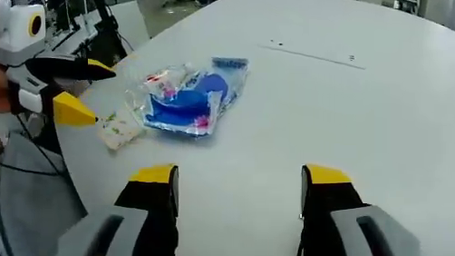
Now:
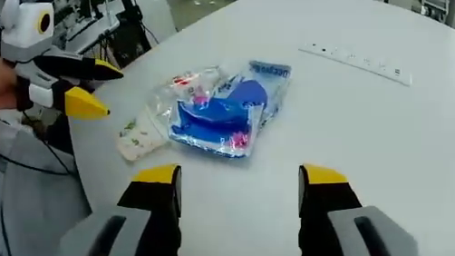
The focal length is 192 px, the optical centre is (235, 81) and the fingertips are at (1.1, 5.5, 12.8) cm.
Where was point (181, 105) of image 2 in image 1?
[153, 97]
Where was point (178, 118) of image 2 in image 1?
[151, 108]
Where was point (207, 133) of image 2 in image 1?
[175, 119]
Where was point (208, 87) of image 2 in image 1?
[177, 83]
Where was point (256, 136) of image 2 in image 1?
[217, 119]
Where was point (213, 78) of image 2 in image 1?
[180, 75]
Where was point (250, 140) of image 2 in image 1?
[211, 120]
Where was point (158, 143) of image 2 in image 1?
[135, 132]
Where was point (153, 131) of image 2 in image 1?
[131, 120]
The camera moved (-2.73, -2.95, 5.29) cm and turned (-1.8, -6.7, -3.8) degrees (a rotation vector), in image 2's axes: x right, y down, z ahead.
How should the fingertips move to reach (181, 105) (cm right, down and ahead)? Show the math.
Same point in image 1: (153, 97)
Lens distortion: small
With the camera's turn undone = (153, 97) rotated by (1.8, 6.7, 3.8) degrees = (178, 86)
Disparity in y = 86 - 105 = -19 px
Pixels from centre = 86 - 81 = 5 px
Depth = (focal length · move down - pixels from centre · move ahead) / disparity = (192 · (-2.95) - 5 · 5.29) / (-19) = (-566.4 - 26.45) / (-19) = -592.85 / (-19) = 31.2 cm
Right of the camera ≈ -9.0 cm
Down from the camera ≈ 4.1 cm
From the fingertips = (right, down, depth) - fingertips = (-9.0, 4.1, 31.2) - (1.1, 5.5, 12.8) = (-10.1, -1.4, 18.4) cm
Between the fingers? no
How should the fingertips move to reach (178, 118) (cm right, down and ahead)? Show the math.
Same point in image 1: (151, 108)
Lens distortion: small
With the camera's turn undone = (151, 108) rotated by (1.8, 6.7, 3.8) degrees = (175, 96)
Disparity in y = 96 - 118 = -22 px
Pixels from centre = 96 - 81 = 15 px
Depth = (focal length · move down - pixels from centre · move ahead) / disparity = (192 · (-2.95) - 15 · 5.29) / (-22) = (-566.4 - 79.35) / (-22) = -645.75 / (-22) = 29.4 cm
Right of the camera ≈ -9.2 cm
Down from the camera ≈ 5.9 cm
From the fingertips = (right, down, depth) - fingertips = (-9.2, 5.9, 29.4) - (1.1, 5.5, 12.8) = (-10.3, 0.4, 16.6) cm
Between the fingers? no
